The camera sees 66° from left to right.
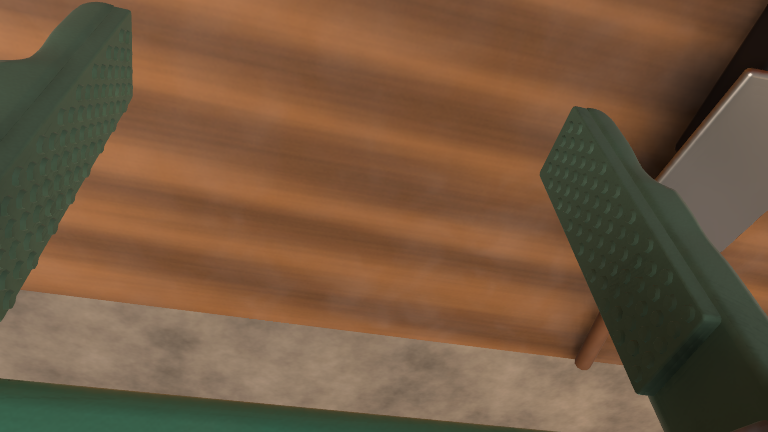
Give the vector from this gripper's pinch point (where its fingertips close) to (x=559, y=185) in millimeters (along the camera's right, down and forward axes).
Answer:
(50, 20, 3)

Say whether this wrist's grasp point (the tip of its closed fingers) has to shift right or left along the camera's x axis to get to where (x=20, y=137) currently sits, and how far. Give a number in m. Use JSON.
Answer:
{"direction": "left", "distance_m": 0.047}

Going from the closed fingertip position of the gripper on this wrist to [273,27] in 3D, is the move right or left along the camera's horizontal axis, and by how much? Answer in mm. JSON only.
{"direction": "left", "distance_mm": 44}

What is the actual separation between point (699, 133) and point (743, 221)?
0.081m

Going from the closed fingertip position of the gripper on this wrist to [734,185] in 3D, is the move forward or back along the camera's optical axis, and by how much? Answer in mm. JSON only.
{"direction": "forward", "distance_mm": 152}

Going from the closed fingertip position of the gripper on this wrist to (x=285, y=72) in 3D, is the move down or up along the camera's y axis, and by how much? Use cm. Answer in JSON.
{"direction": "up", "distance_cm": 4.1}

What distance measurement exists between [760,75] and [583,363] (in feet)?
0.800

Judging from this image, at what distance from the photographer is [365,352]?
1665 mm

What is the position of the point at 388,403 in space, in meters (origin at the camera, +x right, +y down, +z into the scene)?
(0.014, 0.586, 1.833)

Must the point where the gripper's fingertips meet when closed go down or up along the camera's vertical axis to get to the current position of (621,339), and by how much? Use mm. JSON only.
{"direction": "down", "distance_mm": 52}

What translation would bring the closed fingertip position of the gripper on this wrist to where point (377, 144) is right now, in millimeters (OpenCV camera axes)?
(3, -10, 167)

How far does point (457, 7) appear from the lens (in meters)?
0.266

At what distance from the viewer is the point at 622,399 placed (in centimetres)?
187.8

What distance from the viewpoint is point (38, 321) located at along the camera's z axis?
4.994ft

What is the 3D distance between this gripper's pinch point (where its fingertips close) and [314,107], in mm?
157

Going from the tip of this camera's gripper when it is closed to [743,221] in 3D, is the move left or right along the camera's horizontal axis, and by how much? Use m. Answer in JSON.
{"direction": "right", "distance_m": 0.201}

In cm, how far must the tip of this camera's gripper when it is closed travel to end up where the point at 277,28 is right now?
14.4

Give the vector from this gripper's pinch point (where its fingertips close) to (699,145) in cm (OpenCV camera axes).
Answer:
(15.3, -0.5, 13.1)

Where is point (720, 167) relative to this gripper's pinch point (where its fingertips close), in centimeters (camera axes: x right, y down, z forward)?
(17.0, 0.4, 14.2)

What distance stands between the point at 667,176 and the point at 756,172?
0.042 m
